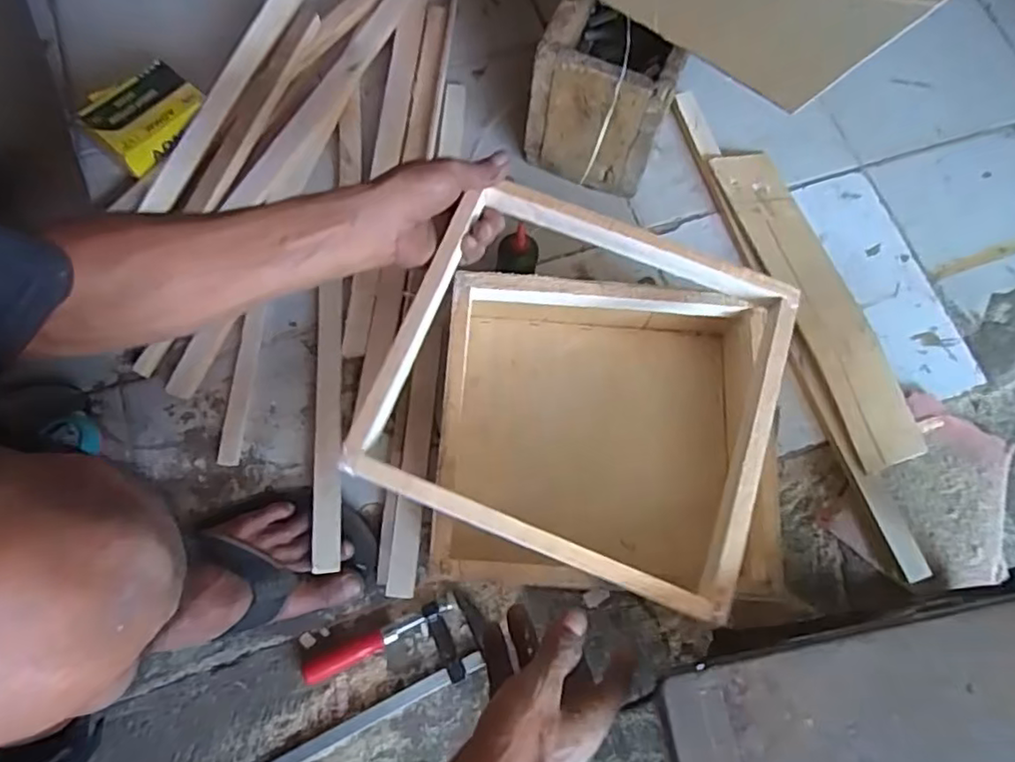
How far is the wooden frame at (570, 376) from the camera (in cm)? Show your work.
Edges: (368, 390), (752, 532)
True size: about 30.6 cm
Size in the image = sqrt((752 - 368)^2 + (532 - 390)^2) = 409 px
Focal length: about 620 px
Distance from the camera = focal length * true size / size in the image = 620 * 30.6 / 409 = 46.4 cm
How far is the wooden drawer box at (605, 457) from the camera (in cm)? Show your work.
Edges: (440, 436), (774, 436)
True size: about 31.9 cm
Size in the image = 774 - 440 = 334 px
Distance from the camera = focal length * true size / size in the image = 620 * 31.9 / 334 = 59.2 cm
